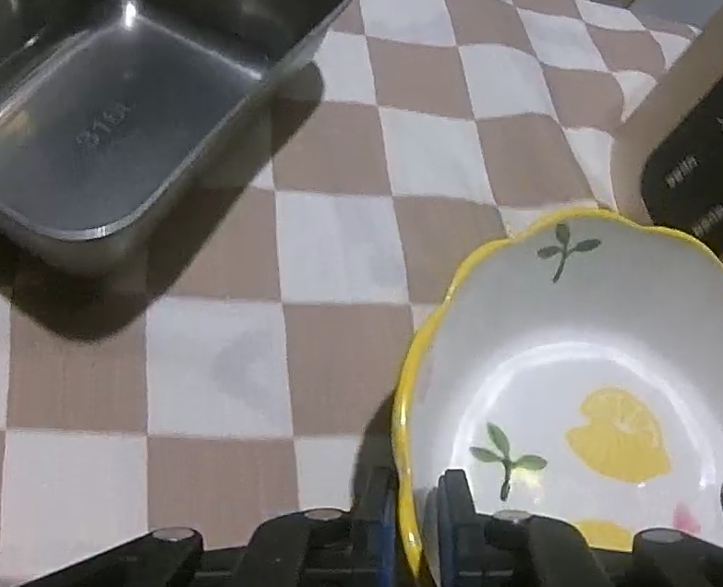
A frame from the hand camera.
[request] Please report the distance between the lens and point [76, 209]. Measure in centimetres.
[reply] 19.7 centimetres
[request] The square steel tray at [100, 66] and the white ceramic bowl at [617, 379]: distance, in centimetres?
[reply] 20.4 centimetres
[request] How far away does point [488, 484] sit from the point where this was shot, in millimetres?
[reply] 176 millimetres
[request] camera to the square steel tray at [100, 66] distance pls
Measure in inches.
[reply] 8.9 inches
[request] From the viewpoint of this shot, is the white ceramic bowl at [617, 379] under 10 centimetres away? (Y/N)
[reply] N
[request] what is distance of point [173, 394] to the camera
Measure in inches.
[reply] 7.0 inches
